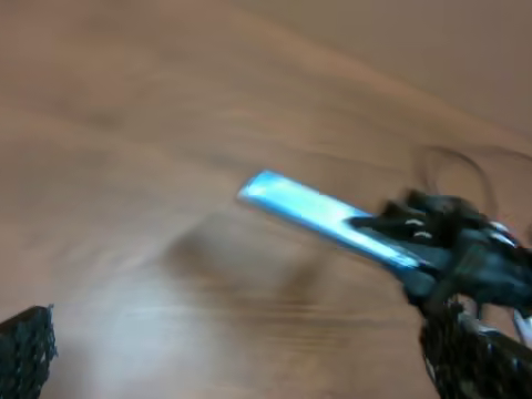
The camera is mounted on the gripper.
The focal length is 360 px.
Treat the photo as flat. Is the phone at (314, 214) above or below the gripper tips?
above
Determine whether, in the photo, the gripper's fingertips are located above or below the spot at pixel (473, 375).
above
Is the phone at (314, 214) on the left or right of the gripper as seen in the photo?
right
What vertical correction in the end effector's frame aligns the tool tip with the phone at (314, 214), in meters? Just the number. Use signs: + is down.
0.082
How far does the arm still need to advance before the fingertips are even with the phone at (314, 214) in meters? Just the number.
0.214
